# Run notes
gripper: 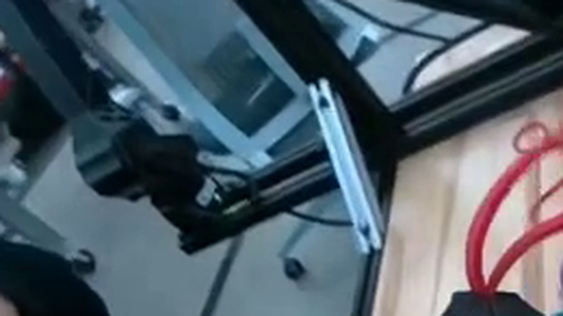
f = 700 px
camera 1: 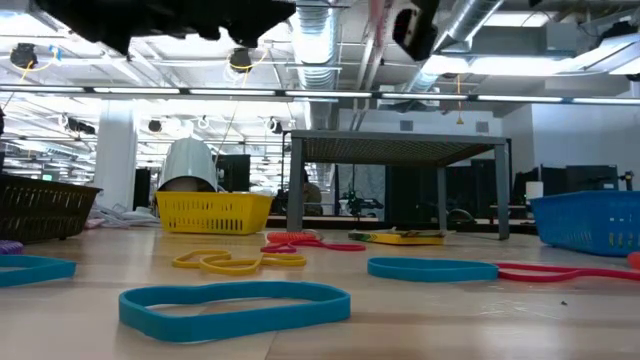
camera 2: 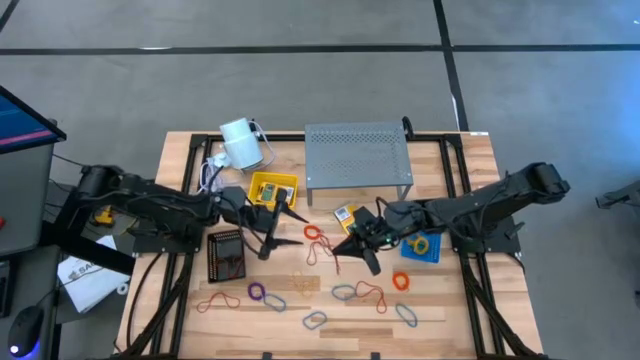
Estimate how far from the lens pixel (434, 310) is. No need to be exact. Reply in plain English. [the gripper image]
Looking through the camera, pixel (434, 310) is about 0.48 m away.
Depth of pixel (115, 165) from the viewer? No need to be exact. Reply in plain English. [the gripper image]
Looking through the camera, pixel (115, 165) is about 0.71 m away.
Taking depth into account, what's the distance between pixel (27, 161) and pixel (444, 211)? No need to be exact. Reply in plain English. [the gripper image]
Pixel (444, 211) lies at a distance from pixel (27, 161) of about 4.08 m.
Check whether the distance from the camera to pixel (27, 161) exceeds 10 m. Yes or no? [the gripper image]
no
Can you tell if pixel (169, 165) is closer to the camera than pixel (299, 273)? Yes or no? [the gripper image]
yes
